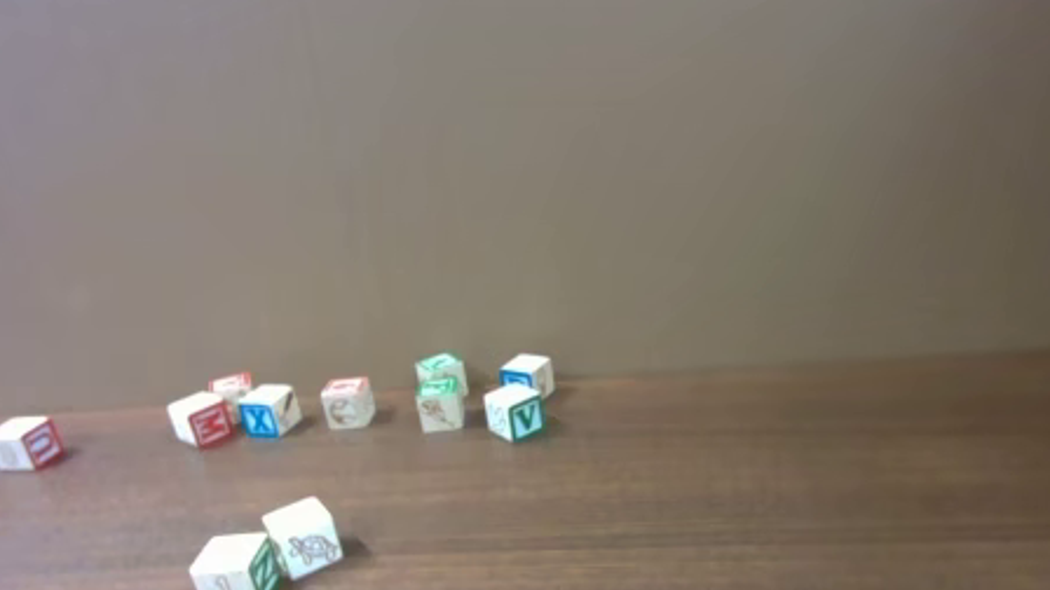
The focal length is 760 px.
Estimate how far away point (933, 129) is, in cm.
55.2
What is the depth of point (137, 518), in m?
0.490
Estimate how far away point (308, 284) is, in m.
0.609
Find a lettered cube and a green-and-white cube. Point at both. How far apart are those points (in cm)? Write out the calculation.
Lettered cube: at (22, 441), depth: about 55.0 cm
Green-and-white cube: at (439, 396), depth: about 56.0 cm
Gap in the image plane: about 30.6 cm
Depth gap = 56.0 - 55.0 = 1.0 cm
Total distance = sqrt(gap in the image plane^2 + depth gap^2) = sqrt(30.6^2 + 1.0^2) = 30.6 cm
